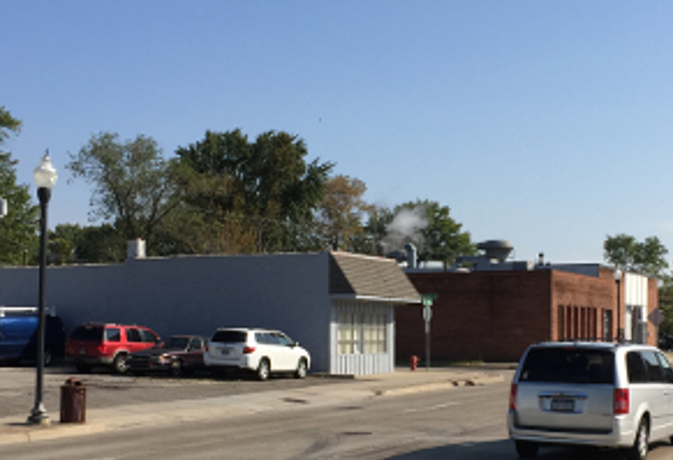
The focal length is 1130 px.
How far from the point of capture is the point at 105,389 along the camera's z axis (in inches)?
1260

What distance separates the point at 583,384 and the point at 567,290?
4425 cm

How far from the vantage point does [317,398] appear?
102ft

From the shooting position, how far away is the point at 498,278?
189 ft

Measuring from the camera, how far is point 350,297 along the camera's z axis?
40.7 meters

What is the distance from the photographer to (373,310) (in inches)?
1758

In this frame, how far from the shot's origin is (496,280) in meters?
57.6

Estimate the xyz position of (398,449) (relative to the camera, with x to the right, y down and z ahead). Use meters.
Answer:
(0.98, 3.44, 17.48)

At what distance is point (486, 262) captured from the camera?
212 feet

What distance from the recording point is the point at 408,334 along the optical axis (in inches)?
2345

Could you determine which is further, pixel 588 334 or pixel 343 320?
pixel 588 334

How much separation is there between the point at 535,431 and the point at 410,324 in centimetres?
4406

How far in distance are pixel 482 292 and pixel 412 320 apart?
4.19m

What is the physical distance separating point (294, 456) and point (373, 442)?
239cm

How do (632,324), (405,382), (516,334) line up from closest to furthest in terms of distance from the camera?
(405,382), (516,334), (632,324)

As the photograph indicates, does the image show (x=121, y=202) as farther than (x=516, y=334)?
Yes

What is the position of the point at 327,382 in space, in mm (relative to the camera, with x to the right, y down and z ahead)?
(-296, 5091, 37477)

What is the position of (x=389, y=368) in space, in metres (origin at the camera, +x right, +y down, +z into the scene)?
(2.16, 5.63, 45.44)

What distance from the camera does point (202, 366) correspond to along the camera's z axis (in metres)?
39.1

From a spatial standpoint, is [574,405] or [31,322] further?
[31,322]

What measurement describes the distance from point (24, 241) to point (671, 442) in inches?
2744

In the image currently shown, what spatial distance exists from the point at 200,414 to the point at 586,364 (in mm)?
12269

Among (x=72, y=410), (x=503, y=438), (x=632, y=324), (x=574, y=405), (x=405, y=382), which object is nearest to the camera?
(x=574, y=405)
